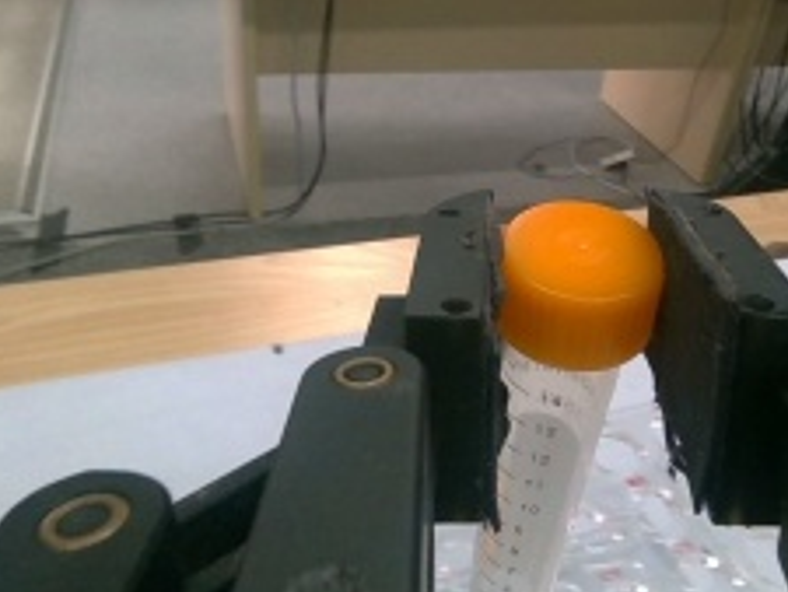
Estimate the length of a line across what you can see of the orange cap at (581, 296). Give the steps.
Actual span ≈ 2.3 cm
Edge pixels: (577, 369), (586, 205)
Span in pixels = √((586 − 577)² + (369 − 205)²) = 164 px
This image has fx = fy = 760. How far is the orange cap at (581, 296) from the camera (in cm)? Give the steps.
Distance = focal length × actual span ÷ span in pixels = 760 × 2.3 ÷ 164 = 10.7 cm
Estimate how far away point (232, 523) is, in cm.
7.0
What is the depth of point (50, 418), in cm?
30.3
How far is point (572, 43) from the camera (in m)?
1.642
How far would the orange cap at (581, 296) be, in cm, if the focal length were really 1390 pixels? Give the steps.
Distance = focal length × actual span ÷ span in pixels = 1390 × 2.3 ÷ 164 = 19.5 cm
